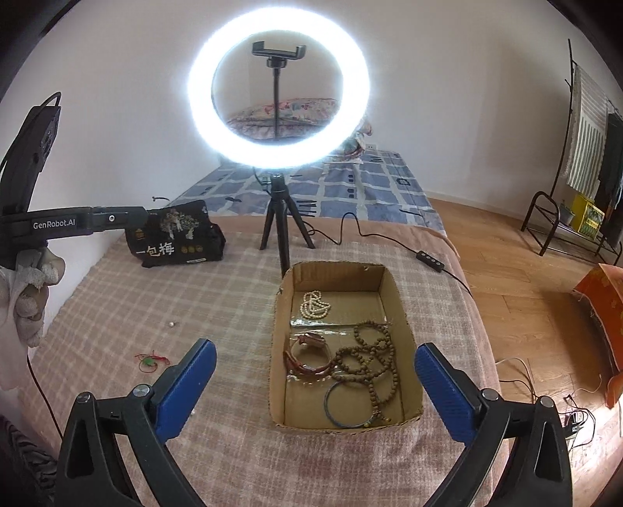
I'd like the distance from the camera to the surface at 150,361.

~30.5 cm.

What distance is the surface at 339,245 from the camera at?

~53.6 cm.

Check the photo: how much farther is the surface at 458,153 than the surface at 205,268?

~83.0 cm.

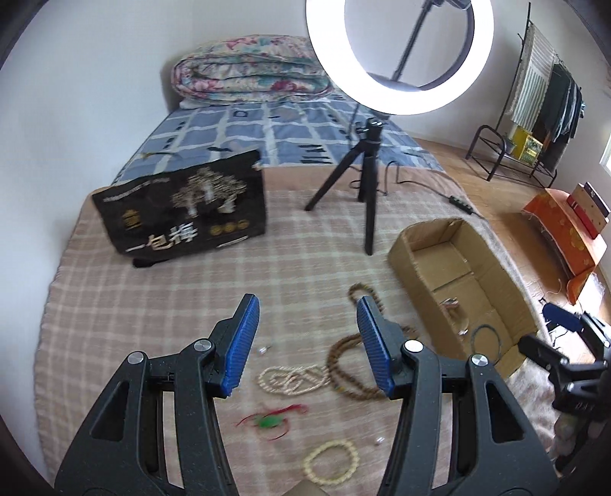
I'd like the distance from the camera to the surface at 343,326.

~28.0 cm.

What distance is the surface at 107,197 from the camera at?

~20.7 cm.

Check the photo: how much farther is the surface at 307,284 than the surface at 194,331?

~6.5 cm.

